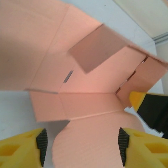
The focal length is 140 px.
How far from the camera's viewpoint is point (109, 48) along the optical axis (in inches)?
5.02

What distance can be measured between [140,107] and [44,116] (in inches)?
6.34

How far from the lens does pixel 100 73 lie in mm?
208

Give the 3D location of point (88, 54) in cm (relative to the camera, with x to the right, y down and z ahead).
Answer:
(0.4, -2.9, 13.3)

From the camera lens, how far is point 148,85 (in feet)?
0.78

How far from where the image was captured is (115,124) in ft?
0.74

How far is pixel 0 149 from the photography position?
0.07m

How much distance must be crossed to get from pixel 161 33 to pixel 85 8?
0.57 m

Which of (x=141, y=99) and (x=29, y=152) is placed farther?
(x=141, y=99)

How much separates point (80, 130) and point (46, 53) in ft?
0.34

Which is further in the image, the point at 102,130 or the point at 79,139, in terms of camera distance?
the point at 102,130

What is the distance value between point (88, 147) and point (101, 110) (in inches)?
2.70

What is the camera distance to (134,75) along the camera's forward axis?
0.25 meters

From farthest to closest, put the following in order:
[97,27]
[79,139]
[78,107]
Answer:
[78,107] > [79,139] > [97,27]

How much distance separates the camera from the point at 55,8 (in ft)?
0.35

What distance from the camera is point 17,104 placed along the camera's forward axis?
0.19m

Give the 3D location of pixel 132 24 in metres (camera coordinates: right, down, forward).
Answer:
(0.202, -0.249, 0.572)
